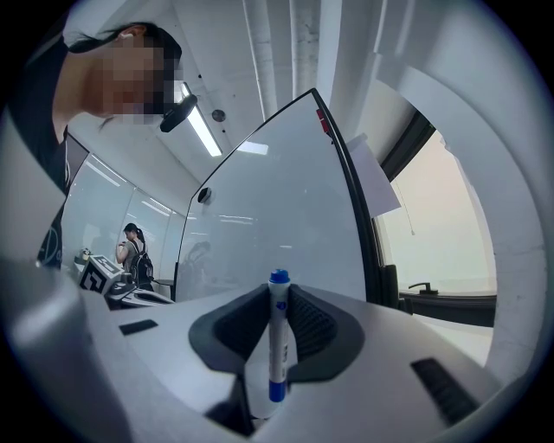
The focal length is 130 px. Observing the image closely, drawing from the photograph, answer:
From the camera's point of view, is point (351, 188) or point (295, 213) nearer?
point (351, 188)

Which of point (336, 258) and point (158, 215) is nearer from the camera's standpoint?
point (336, 258)

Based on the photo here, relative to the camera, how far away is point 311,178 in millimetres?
255

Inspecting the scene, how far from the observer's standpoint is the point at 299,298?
0.291 feet

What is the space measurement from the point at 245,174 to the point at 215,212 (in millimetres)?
233

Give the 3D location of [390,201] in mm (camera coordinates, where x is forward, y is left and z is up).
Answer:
(162, -170, 31)

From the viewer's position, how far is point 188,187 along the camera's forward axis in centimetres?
312.5

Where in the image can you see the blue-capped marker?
(278, 345)

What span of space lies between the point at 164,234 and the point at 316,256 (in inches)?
141.81

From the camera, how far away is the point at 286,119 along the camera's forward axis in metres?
0.383

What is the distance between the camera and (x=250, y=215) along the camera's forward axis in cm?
36.1

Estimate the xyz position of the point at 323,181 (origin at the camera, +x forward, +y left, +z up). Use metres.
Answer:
(0.234, -0.084, 0.076)

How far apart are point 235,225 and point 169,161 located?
3.522 m

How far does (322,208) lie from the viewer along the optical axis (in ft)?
0.724

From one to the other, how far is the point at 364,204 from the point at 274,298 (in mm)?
175

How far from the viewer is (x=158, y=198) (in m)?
2.286

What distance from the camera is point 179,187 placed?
111.66 inches

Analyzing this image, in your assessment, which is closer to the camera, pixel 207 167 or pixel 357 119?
pixel 357 119
